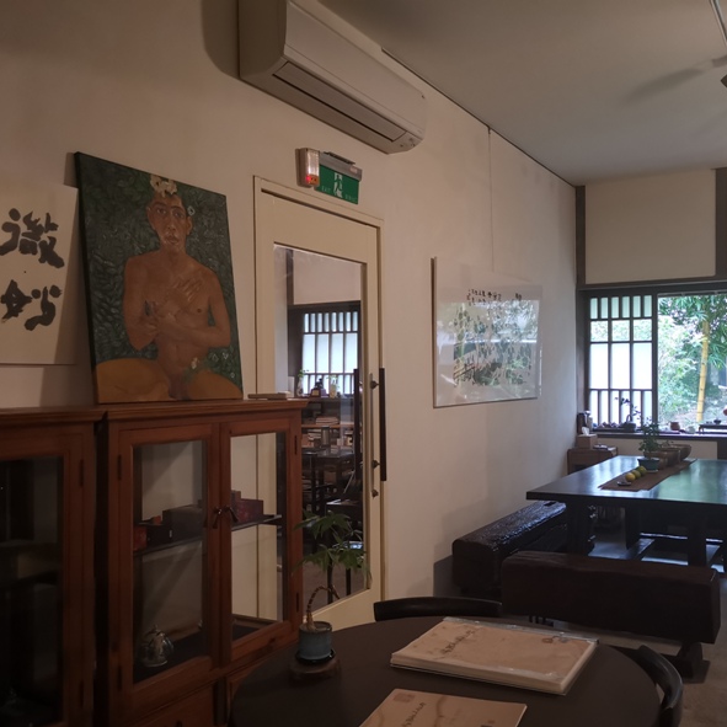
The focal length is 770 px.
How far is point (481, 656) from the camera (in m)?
1.499
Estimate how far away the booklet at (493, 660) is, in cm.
151.3
